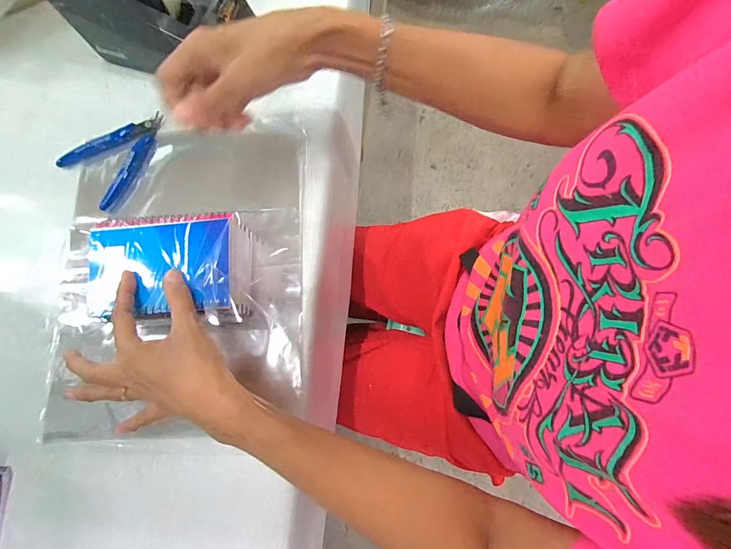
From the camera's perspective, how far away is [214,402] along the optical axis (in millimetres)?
265

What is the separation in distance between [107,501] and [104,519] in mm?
15

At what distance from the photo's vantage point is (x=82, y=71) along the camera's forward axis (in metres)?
0.453

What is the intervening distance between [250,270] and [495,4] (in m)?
1.412

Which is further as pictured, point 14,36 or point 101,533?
point 14,36

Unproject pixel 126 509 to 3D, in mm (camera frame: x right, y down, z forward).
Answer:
(-217, 213, 346)

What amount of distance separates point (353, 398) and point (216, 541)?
0.838 ft

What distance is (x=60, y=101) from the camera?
447mm

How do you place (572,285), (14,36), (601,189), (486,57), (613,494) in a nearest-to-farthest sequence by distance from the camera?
1. (613,494)
2. (601,189)
3. (572,285)
4. (486,57)
5. (14,36)

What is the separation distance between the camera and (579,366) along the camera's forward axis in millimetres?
219

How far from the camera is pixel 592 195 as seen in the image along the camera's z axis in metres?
0.224

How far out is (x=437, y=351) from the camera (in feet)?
1.708

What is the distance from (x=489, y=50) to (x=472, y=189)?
0.963m

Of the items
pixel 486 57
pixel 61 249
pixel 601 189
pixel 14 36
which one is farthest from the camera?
pixel 14 36

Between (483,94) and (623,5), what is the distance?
0.401ft

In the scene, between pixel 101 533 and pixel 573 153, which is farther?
pixel 101 533

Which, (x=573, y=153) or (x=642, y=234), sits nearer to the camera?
(x=642, y=234)

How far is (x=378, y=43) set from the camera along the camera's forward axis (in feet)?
0.957

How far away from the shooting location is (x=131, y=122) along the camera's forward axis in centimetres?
43.5

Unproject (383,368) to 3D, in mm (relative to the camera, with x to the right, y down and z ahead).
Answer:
(27, 137, 559)

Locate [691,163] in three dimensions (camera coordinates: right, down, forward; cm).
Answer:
(15.2, -5.2, 17.8)

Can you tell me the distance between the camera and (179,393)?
0.889ft

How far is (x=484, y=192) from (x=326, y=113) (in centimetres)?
90.9
